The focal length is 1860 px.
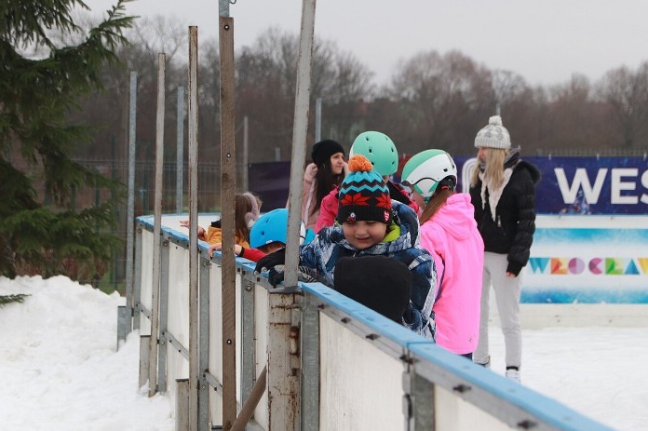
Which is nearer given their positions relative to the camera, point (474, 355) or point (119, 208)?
point (474, 355)

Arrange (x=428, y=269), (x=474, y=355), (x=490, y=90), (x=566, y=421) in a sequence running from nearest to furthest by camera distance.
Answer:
(x=566, y=421)
(x=428, y=269)
(x=474, y=355)
(x=490, y=90)

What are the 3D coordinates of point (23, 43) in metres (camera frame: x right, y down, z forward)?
(-3.48, -2.00, 21.60)

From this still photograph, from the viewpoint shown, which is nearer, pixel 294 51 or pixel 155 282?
pixel 155 282

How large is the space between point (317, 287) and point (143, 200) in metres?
19.8

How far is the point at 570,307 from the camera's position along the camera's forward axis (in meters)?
20.8

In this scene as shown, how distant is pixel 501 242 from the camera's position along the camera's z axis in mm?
13303

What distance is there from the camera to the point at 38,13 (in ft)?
70.4

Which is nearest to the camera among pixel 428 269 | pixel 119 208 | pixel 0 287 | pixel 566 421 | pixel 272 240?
pixel 566 421

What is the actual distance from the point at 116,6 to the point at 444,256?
13.9 meters

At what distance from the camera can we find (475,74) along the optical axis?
65.9 m

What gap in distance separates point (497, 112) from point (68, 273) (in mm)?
5972

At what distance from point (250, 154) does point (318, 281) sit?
3613 cm

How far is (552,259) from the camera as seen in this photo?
2087cm

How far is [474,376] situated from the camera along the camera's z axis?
3.17 metres

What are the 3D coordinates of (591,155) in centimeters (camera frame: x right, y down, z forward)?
(306, -68, 2125)

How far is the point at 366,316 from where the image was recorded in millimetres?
4578

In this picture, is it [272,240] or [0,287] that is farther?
[0,287]

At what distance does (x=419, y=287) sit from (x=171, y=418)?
6.42m

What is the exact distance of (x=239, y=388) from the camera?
863 centimetres

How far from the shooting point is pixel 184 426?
10012 millimetres

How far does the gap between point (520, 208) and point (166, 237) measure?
9.25ft

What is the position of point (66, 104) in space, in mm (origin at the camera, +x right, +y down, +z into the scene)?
(-2992, -1288, 21656)
